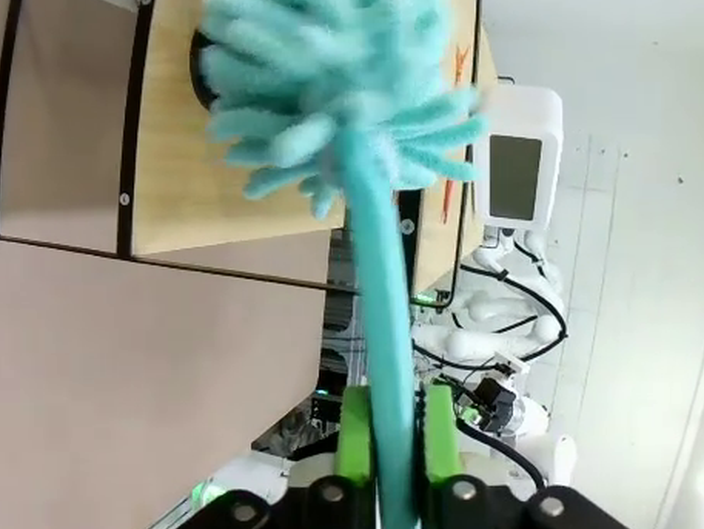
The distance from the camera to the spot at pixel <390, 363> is 12.5 centimetres.
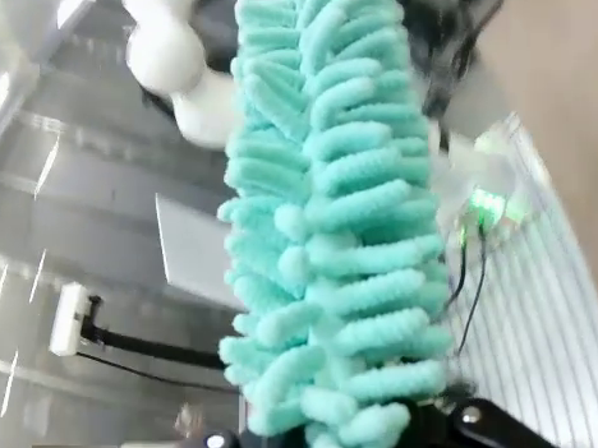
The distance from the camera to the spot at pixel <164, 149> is 373.3 centimetres.
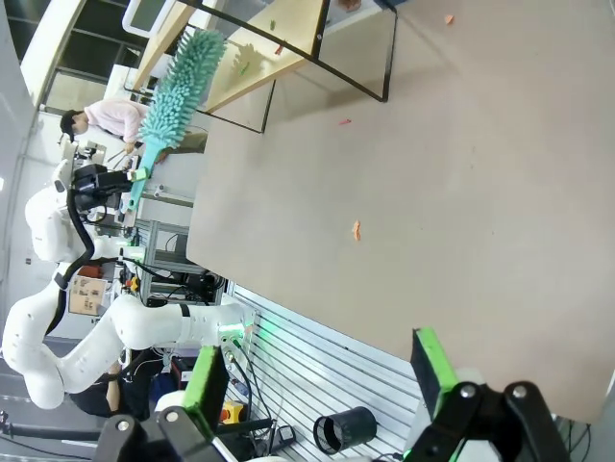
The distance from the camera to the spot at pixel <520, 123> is 34.4 centimetres.
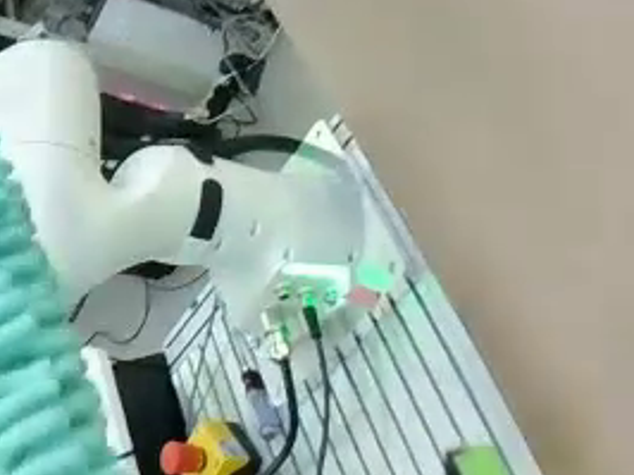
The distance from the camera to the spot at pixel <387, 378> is 85.0 centimetres.
